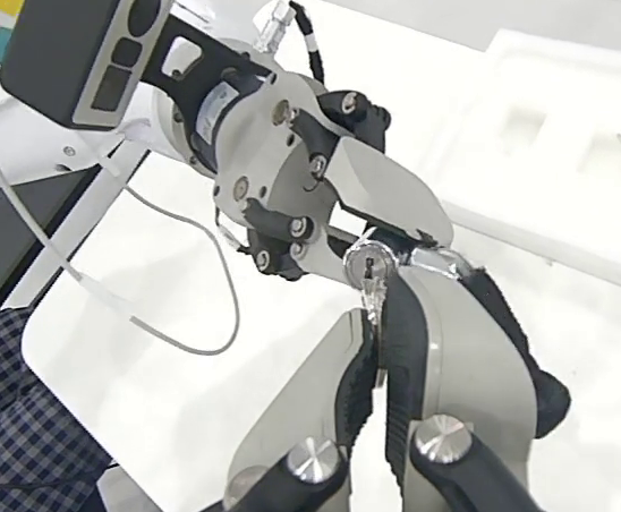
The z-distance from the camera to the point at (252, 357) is 579 mm.
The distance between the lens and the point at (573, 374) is 435 mm.
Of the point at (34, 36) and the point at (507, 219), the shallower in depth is the point at (34, 36).
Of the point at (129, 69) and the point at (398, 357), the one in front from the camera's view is the point at (398, 357).
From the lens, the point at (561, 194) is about 472 mm away.
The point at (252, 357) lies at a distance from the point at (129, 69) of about 397 mm.
